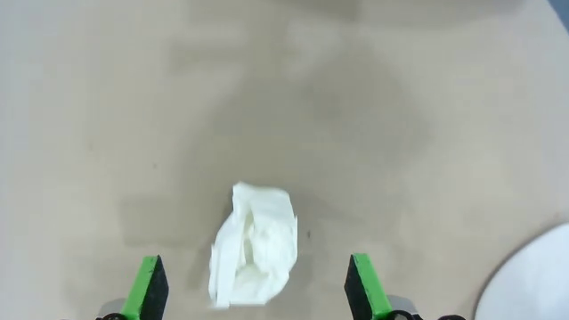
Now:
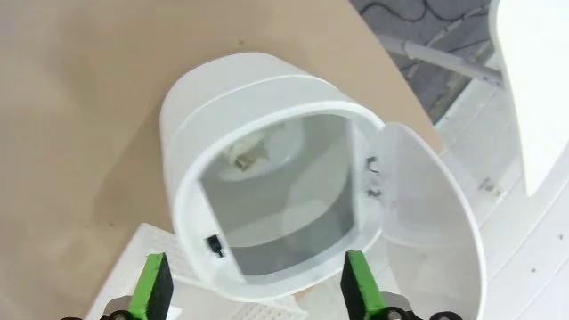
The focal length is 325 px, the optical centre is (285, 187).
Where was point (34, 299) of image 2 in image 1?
out of view
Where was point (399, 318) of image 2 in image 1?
on the gripper
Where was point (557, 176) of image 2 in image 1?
out of view
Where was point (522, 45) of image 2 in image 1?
out of view
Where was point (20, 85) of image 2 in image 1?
[329, 278]
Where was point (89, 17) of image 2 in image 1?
[438, 201]
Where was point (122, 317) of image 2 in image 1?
on the gripper
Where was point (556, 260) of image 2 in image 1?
out of view
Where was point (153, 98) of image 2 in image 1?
[480, 279]
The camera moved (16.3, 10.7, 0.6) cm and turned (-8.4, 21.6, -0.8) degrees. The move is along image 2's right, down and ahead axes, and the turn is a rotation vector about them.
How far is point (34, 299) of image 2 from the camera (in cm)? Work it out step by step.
Match in image 1: out of view, so can't triangulate
Depth by eye ≈ 29.1 cm
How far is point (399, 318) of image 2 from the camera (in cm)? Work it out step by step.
Match in image 1: it moves with the camera, so can't triangulate
Depth by eye ≈ 9.3 cm
